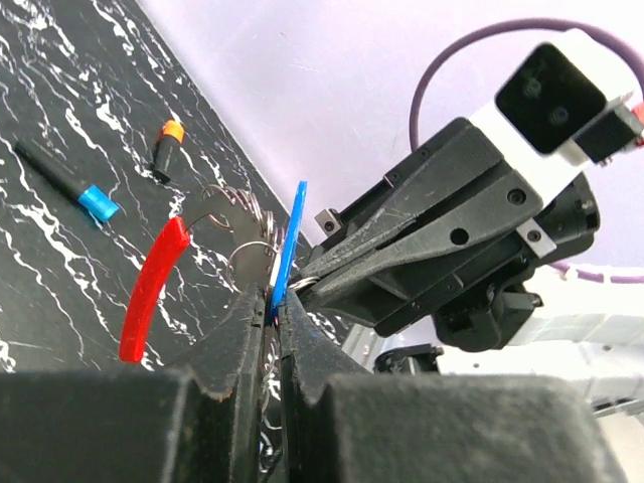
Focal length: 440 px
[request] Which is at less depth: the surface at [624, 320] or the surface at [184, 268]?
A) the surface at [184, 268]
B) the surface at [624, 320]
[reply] B) the surface at [624, 320]
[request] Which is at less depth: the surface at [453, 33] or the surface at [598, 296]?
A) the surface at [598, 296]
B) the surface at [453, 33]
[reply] A) the surface at [598, 296]
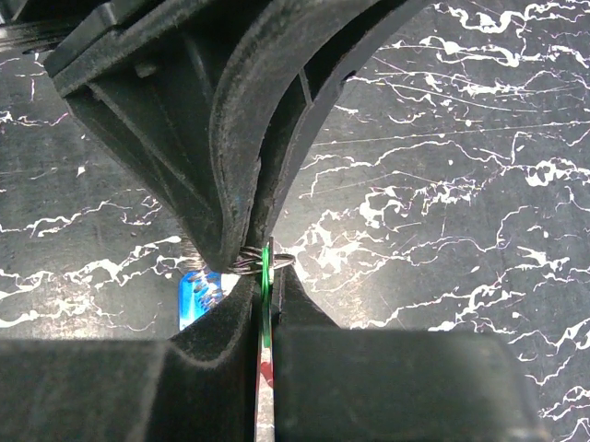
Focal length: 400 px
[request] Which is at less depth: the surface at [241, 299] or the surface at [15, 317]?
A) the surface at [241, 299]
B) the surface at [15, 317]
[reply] A) the surface at [241, 299]
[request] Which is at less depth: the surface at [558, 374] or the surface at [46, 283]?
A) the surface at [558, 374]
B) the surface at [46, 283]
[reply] B) the surface at [46, 283]
